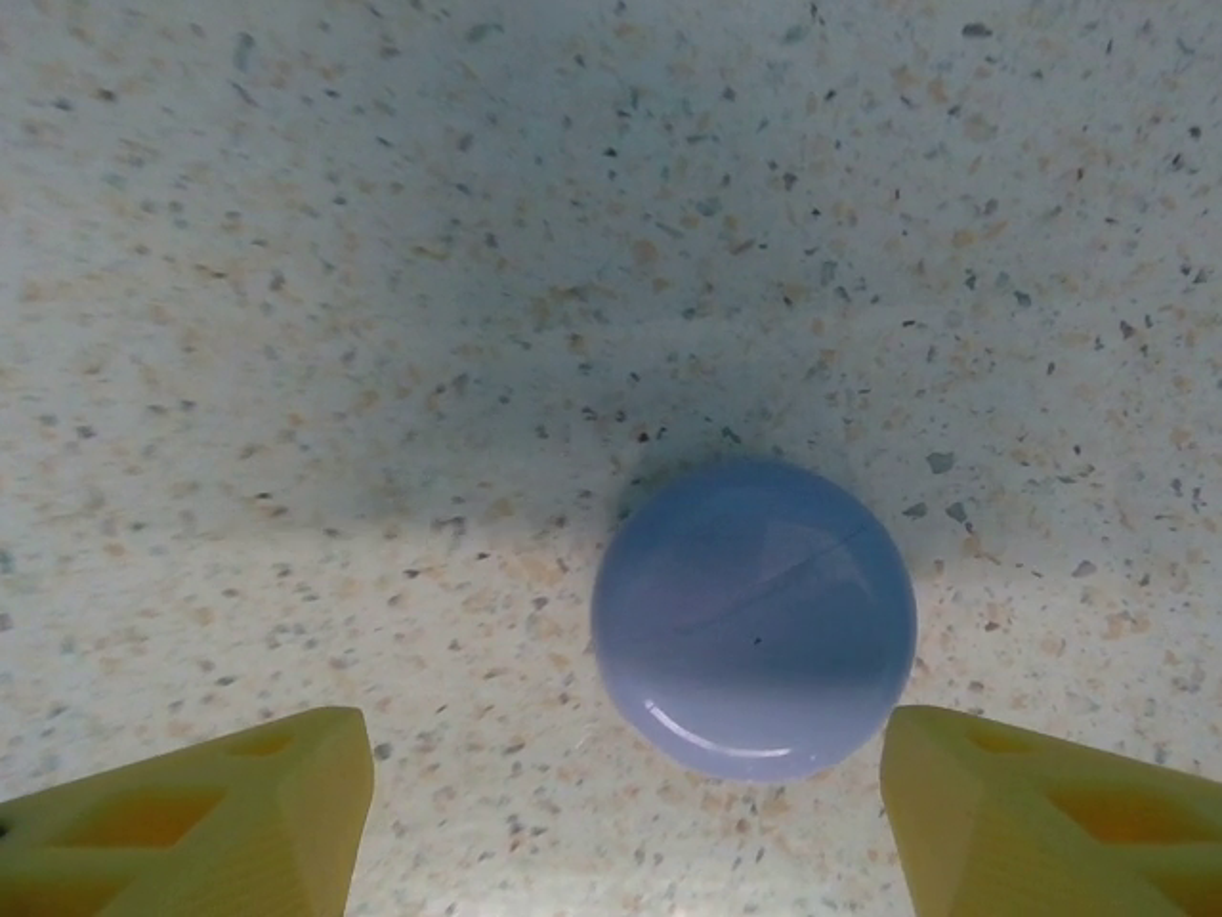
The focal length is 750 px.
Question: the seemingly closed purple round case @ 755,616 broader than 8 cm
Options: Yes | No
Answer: No

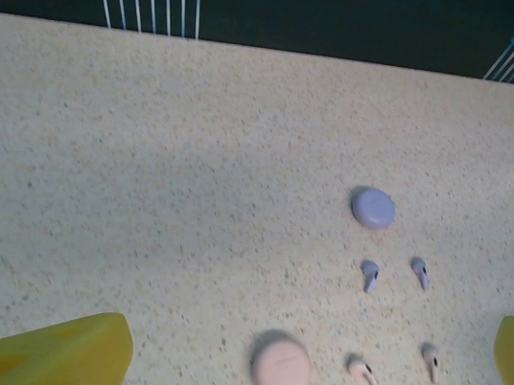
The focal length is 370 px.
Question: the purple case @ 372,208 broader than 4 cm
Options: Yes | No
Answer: Yes

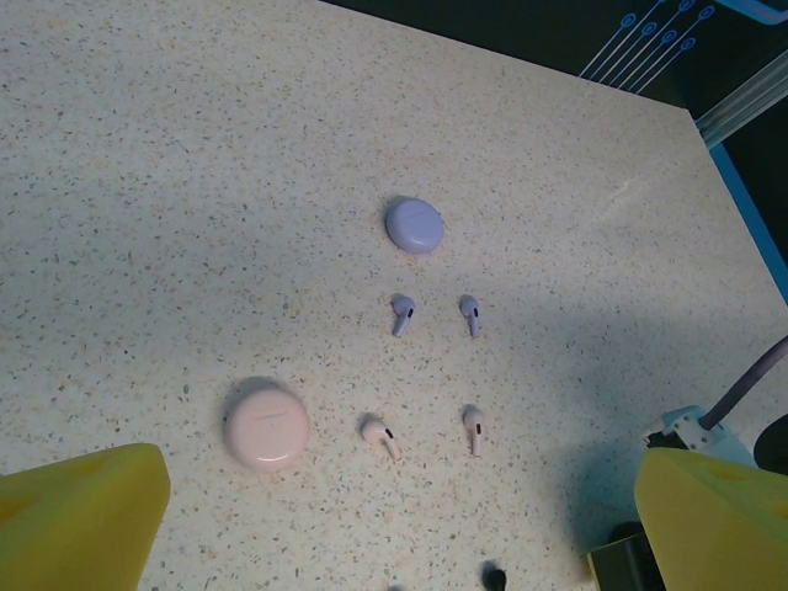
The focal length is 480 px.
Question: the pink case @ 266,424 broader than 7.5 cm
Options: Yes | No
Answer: No

